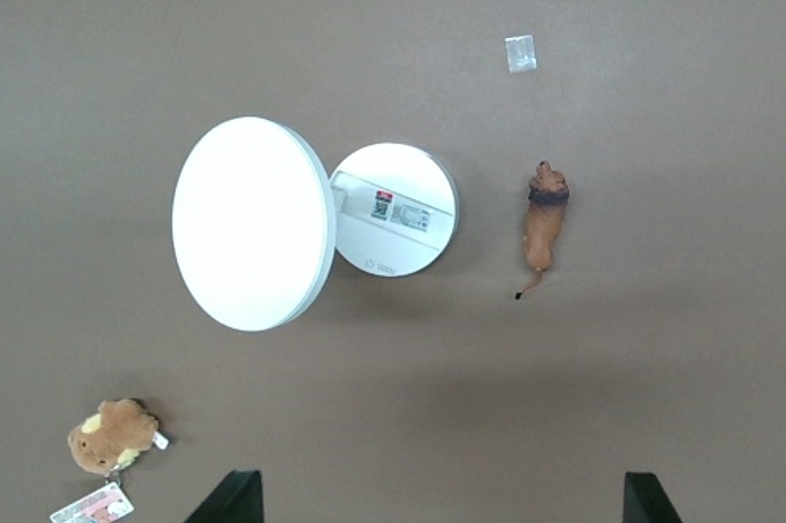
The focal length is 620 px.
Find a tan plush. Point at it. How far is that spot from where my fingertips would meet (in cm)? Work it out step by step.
Where the fingertips would meet: at (445, 486), depth ≈ 16.4 cm
Tan plush: at (108, 441), depth ≈ 58.2 cm
Forward = object depth - fingertip depth = 58.2 - 16.4 = 41.8 cm
Right of the fingertips ≈ -34.9 cm
Down from the fingertips ≈ 11.7 cm
Straight-line distance = √(forward² + right² + down²) = √(41.8² + (-34.9)² + 11.7²) = 55.7 cm
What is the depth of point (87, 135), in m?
0.578
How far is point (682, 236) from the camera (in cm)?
55.6
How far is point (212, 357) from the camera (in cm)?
60.4
